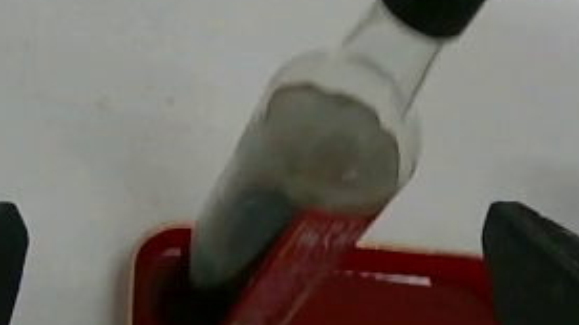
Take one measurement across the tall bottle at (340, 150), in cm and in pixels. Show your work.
Physical size ≈ 6.1 cm
Endpoints: (259, 107), (404, 184)
Apparent size = √((404 − 259)² + (184 − 107)²) = 164 px
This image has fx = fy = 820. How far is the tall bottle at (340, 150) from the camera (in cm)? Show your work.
Distance = focal length × physical size ÷ apparent size = 820 × 6.1 ÷ 164 = 30.5 cm
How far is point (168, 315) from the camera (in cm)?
41.2
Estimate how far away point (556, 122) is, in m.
0.620
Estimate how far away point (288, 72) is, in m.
0.307
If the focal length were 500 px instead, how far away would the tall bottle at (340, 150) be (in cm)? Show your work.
Distance = focal length × physical size ÷ apparent size = 500 × 6.1 ÷ 164 = 18.6 cm
